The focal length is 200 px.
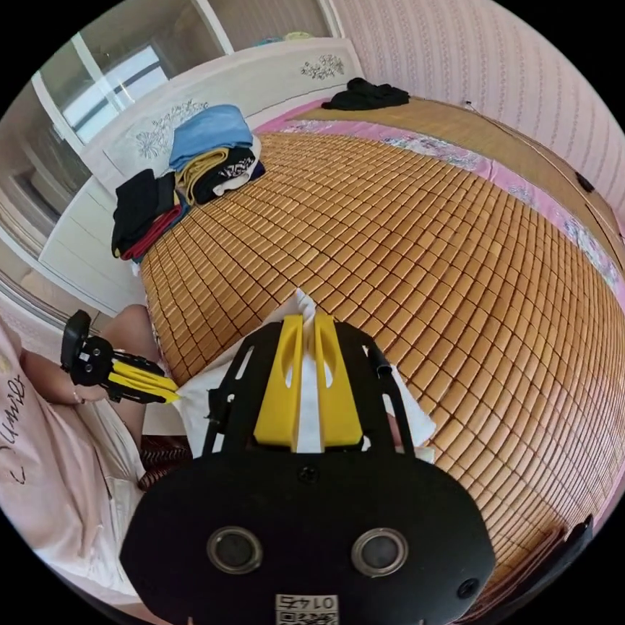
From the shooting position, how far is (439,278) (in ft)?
0.809

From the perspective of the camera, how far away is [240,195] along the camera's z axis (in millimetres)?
452

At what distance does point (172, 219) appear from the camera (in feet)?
1.514

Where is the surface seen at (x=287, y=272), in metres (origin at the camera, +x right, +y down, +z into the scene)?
(-0.037, -0.062, 0.304)

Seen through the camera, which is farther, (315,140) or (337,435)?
(315,140)

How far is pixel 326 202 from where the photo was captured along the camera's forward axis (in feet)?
1.170

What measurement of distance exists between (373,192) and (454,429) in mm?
400

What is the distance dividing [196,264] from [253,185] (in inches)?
10.32

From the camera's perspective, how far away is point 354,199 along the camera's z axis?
1.136 ft

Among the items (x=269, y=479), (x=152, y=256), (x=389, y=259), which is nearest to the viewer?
(x=269, y=479)

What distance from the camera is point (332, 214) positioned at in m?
0.338

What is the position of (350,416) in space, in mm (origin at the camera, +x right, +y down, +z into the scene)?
(13, 35, 63)

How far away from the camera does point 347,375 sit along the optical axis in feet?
0.256

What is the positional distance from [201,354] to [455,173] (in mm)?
624

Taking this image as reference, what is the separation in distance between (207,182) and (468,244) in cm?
58.8

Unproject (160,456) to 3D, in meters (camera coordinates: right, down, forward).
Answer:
(-0.335, 0.316, 0.302)

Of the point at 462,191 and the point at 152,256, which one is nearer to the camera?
the point at 462,191

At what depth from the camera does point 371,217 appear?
31.7cm

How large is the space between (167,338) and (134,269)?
42.4 cm

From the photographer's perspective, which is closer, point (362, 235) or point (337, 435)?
point (337, 435)

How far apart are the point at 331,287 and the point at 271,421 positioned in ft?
0.762

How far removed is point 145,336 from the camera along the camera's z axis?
14.31 inches

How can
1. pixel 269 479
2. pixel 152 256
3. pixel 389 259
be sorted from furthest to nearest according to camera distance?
pixel 152 256 > pixel 389 259 > pixel 269 479
